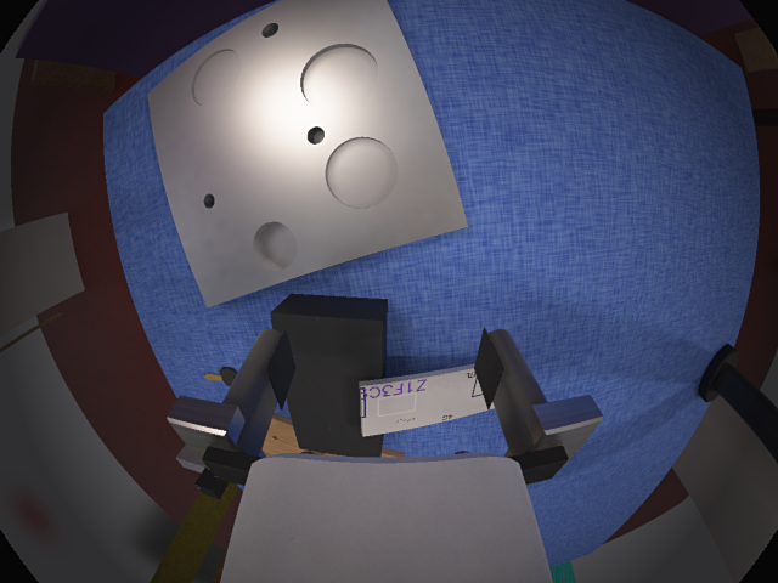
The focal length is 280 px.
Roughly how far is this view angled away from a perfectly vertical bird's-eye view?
about 20°
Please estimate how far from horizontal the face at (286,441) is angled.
about 0°
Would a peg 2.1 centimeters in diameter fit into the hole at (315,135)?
no
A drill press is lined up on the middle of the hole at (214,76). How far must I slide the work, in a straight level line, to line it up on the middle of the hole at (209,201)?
about 9.5 centimeters
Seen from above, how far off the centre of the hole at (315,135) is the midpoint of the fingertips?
about 11.2 centimeters
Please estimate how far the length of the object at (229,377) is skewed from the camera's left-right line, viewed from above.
about 8°
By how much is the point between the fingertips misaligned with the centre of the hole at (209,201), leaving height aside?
about 14.8 centimeters
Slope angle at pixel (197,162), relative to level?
about 0°
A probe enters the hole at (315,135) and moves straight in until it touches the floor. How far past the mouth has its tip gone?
about 1.3 centimeters
